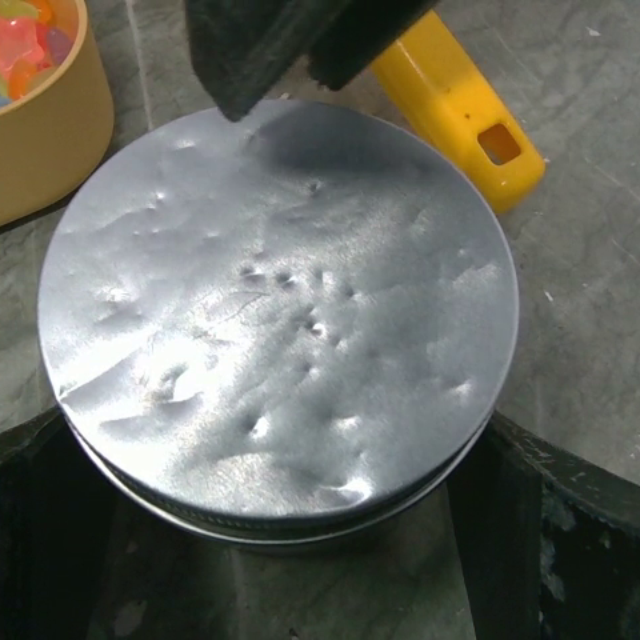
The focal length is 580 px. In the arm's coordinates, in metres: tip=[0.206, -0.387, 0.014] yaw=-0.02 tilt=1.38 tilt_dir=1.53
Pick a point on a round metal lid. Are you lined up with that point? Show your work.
Round metal lid: at (279, 286)
Where the gripper would land if lowered vertically: (288, 391)
Gap right in the picture ≈ -0.004 m
Gap up in the picture ≈ -0.004 m
Picture right, in the arm's axes = (cos(yaw), sin(yaw)) = (cos(-0.02), sin(-0.02)) = (1.000, -0.020)
Picture up, in the arm's axes = (-sin(yaw), cos(yaw)) = (0.020, 1.000)
Move = gap right * picture right + gap up * picture up = -0.004 * (1.000, -0.020) + (-0.004) * (0.020, 1.000) = (-0.004, -0.004) m
Goal = tip + move = (0.206, -0.387) + (-0.004, -0.004) = (0.202, -0.391) m
Distance to move = sqrt((-0.004)^2 + (-0.004)^2) = 0.006 m
Lined up (within 0.02 m)? 0.006 < 0.02, so yes
